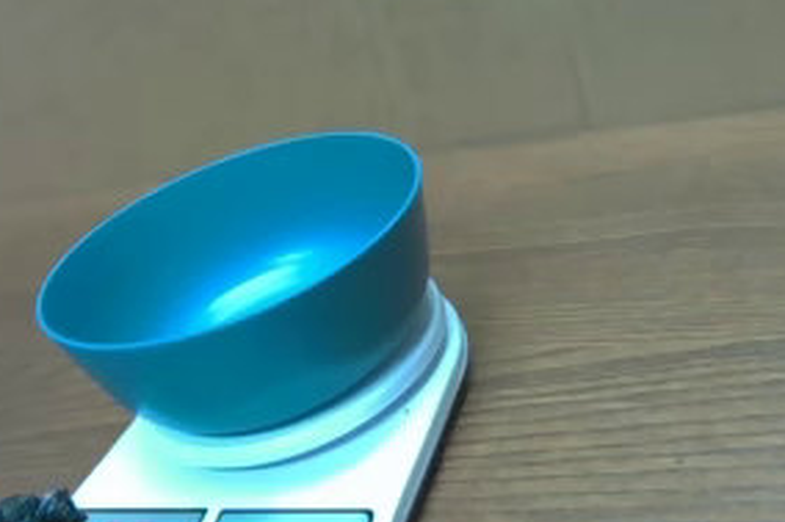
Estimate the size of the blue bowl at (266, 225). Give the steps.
Real size: about 14.0 cm
Edges: (89, 373), (420, 207)
Size in the image = sqrt((420 - 89)^2 + (373 - 207)^2) = 370 px
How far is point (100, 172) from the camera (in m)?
0.77
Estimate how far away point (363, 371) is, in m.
0.36
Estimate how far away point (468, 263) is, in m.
0.52
